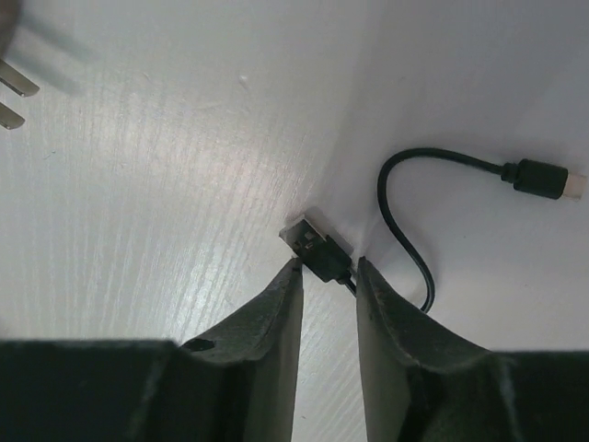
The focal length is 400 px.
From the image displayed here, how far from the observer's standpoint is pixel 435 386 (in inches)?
1.73

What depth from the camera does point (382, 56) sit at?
10.7 cm

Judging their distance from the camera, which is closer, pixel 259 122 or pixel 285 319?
pixel 285 319

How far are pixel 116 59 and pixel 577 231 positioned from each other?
0.16 metres

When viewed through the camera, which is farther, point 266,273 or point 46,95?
point 266,273

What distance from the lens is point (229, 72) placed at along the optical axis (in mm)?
117

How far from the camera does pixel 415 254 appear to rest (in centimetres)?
13.9

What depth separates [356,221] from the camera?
13.8cm

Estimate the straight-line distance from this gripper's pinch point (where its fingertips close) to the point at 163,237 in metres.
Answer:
0.06

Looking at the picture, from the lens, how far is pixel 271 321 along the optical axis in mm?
90

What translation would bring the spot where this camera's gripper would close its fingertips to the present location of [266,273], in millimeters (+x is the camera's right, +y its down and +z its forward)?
(-24, 4, 9)

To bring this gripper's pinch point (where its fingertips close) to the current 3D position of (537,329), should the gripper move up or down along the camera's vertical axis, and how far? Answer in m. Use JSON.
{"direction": "down", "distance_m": 0.027}

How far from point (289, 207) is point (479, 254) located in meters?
0.07

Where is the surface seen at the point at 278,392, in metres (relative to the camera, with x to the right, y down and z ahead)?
(-0.003, 0.036, 0.083)

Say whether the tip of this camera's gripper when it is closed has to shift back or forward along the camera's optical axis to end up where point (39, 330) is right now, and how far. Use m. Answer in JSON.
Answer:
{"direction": "forward", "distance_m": 0.052}

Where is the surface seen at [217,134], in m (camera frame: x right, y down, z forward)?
(-0.024, -0.027, 0.128)

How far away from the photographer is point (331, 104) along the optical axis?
0.382ft

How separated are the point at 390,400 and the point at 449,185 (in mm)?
79

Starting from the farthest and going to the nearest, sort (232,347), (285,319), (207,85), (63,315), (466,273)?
(63,315)
(466,273)
(207,85)
(285,319)
(232,347)

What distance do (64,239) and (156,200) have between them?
47 millimetres

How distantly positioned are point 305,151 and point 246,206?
1.20 inches

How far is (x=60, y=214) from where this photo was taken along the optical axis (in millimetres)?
157

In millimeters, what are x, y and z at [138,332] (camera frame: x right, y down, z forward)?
(-72, 52, 191)

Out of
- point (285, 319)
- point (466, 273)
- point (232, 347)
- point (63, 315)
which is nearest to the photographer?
point (232, 347)

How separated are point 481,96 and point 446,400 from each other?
92mm

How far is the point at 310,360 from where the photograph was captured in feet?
0.60

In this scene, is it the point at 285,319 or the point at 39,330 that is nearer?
the point at 285,319
